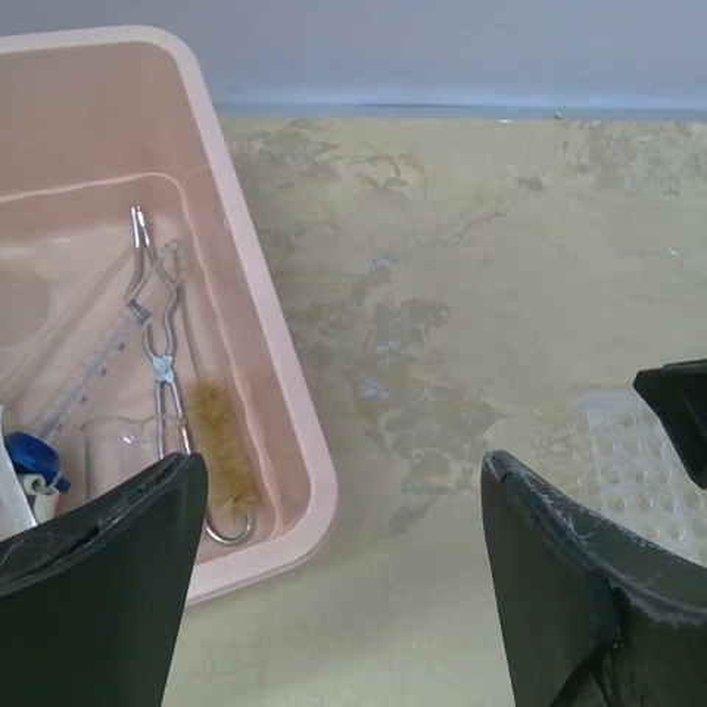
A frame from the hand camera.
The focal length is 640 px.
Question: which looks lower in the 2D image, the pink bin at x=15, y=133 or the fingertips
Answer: The fingertips

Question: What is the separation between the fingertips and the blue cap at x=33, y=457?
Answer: 0.256 metres

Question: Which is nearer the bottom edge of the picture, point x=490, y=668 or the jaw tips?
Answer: Point x=490, y=668

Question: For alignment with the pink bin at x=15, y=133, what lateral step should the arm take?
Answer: Left 0.193 metres

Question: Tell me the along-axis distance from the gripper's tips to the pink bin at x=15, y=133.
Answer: 0.248 metres

